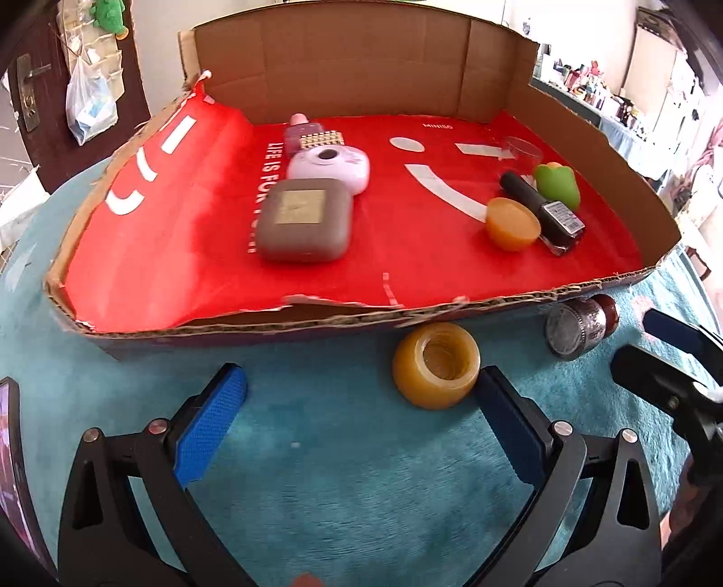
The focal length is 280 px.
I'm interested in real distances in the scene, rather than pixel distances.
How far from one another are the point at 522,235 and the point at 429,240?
5.7 centimetres

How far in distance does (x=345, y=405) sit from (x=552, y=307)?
11.2 centimetres

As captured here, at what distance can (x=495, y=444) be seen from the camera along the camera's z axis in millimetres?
94

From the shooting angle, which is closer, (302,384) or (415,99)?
(302,384)

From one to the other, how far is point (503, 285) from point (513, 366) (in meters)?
0.046

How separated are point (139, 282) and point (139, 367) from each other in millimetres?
43

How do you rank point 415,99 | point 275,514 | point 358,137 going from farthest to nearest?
point 415,99, point 358,137, point 275,514

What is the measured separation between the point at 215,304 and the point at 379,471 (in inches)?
4.14

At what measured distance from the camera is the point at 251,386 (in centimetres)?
10.6

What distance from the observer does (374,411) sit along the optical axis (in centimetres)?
10.4

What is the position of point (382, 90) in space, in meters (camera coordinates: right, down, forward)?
(0.026, -0.213, 0.245)

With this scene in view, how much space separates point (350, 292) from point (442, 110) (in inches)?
10.69

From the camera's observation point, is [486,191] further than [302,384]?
Yes

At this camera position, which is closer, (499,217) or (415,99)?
(499,217)

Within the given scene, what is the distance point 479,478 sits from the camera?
0.281 ft

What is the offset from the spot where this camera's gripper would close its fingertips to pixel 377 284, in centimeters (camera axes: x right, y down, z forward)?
(0.9, -3.7, 0.2)

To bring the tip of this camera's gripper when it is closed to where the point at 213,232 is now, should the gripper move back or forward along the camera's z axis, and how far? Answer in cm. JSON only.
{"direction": "forward", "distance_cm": 1.9}

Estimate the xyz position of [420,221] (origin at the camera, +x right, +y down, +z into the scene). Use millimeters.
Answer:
(37, -40, 162)

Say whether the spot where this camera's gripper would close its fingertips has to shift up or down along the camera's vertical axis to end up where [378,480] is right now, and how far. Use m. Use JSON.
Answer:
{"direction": "down", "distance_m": 0.038}

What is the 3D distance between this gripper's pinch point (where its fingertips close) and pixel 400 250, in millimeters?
62

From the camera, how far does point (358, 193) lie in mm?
166

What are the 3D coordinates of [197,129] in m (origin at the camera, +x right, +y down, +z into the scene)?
(-0.141, -0.139, 0.184)

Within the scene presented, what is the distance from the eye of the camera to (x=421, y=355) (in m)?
0.103

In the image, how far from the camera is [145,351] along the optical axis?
0.356 ft

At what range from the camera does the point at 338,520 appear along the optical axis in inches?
3.02

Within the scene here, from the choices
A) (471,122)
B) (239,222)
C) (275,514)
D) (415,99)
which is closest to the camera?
(275,514)

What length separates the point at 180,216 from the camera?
13.9cm
